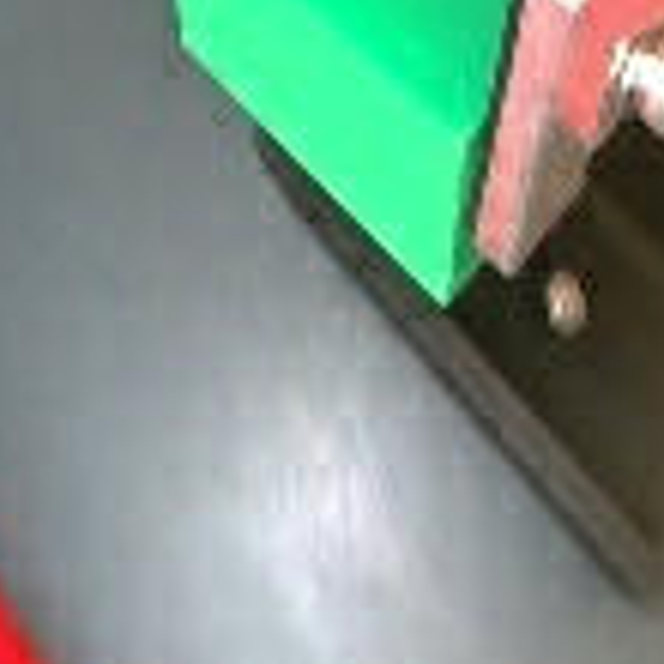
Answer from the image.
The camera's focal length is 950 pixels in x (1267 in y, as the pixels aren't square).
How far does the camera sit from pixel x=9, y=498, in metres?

0.278 m

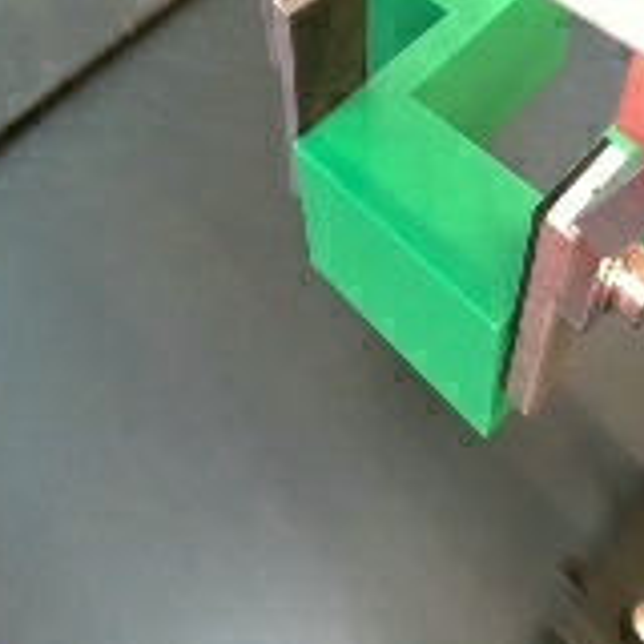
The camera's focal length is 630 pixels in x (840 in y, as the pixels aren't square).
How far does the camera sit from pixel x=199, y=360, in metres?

0.241 m

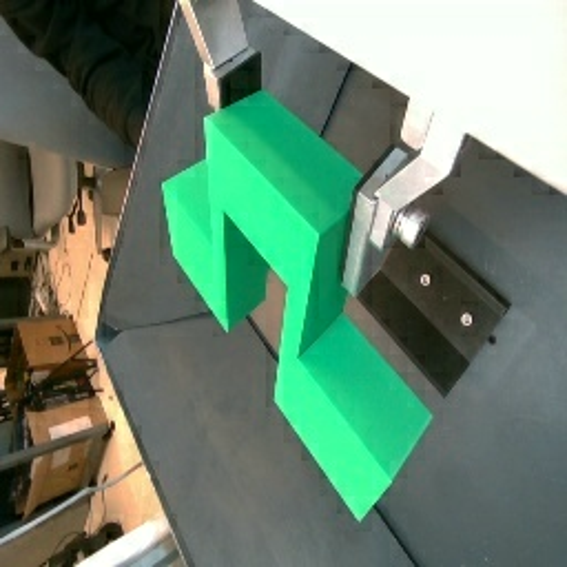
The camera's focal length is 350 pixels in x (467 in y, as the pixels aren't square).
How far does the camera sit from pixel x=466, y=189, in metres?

0.354 m

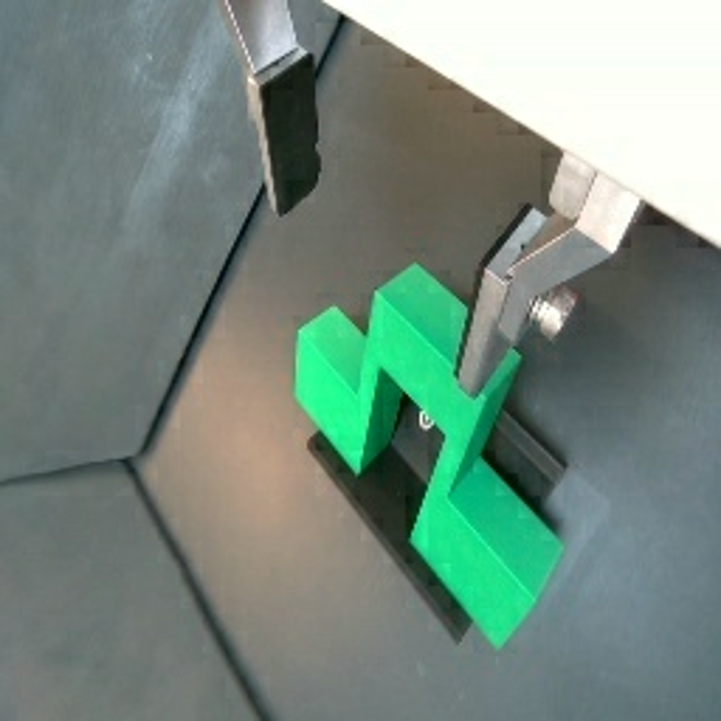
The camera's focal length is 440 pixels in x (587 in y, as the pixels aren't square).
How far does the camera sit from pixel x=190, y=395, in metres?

0.374 m

